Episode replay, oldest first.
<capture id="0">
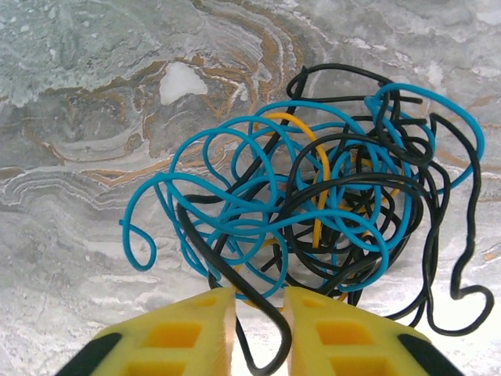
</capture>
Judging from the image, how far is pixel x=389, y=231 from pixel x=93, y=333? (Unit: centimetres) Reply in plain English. Best guess: 13.7 cm.
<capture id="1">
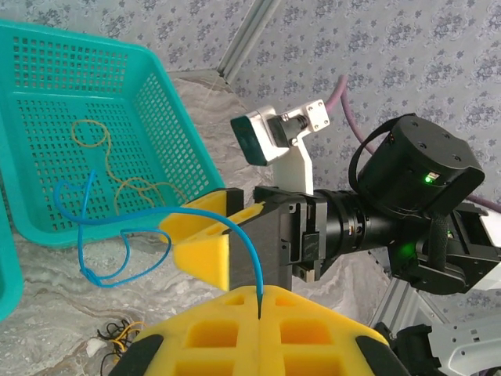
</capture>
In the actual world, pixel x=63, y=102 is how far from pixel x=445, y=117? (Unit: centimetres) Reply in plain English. Estimated: 73.5 cm.
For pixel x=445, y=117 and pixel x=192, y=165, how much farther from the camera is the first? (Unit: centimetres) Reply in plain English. My estimate is 13.2 cm.
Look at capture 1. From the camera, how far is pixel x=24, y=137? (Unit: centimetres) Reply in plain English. Around 45.1 cm.
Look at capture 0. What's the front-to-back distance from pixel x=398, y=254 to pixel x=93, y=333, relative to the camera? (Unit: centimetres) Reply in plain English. About 2.3 cm further away.
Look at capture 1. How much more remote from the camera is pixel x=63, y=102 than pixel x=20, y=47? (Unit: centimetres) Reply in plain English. My estimate is 7.6 cm.
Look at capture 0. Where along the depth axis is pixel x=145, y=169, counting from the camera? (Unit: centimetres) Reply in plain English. It's roughly 13.6 cm from the lens.
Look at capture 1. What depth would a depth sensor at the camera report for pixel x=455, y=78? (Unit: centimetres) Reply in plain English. Around 60.1 cm.
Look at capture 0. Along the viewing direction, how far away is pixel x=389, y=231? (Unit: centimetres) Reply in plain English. I'd say 12.2 cm.
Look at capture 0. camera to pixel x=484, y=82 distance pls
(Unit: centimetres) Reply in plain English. I'd estimate 11.8 cm.
